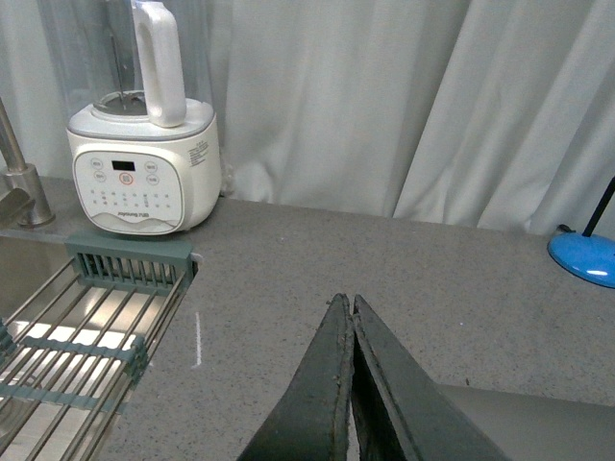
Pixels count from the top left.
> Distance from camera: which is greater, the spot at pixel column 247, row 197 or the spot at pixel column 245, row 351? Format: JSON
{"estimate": "spot at pixel column 247, row 197"}
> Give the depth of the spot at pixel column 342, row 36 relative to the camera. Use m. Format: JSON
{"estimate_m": 0.568}
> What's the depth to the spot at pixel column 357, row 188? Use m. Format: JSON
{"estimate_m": 0.699}
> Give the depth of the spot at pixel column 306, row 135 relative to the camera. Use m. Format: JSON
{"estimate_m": 0.666}
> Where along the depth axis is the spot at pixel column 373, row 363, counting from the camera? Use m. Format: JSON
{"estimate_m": 0.074}
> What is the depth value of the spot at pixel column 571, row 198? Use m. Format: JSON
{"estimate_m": 0.684}
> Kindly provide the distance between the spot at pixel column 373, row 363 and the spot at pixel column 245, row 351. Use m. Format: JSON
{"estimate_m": 0.393}
